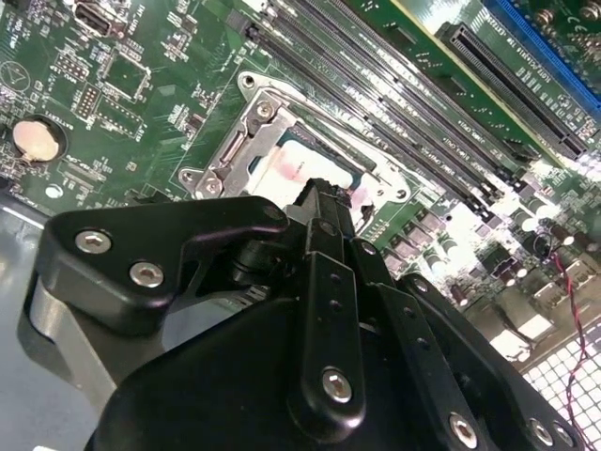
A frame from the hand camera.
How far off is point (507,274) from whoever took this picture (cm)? around 21.1 centimetres
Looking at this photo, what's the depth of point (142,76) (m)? around 0.164 metres
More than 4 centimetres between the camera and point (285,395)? yes
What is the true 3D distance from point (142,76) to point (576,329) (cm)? around 25.3 centimetres
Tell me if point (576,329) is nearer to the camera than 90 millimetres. no
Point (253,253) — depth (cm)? around 10.6 centimetres
